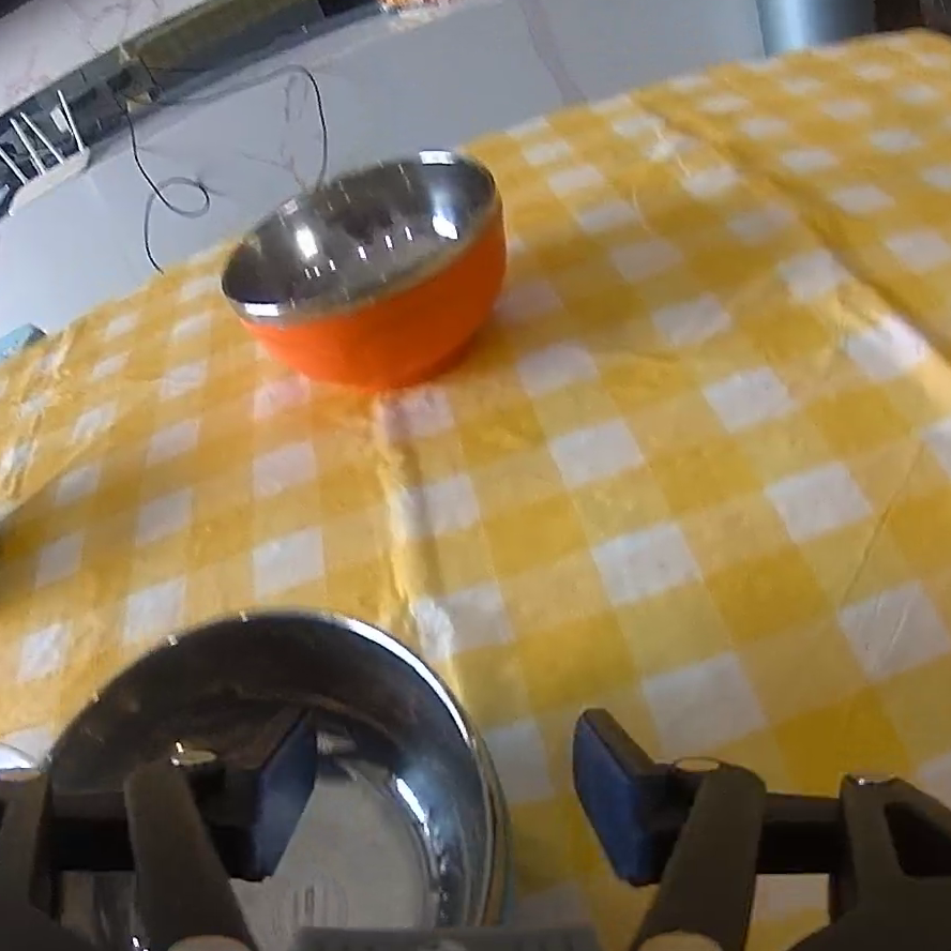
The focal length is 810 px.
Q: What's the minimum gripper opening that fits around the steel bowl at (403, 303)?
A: The physical width of the steel bowl at (403, 303) comes out to 110 mm.
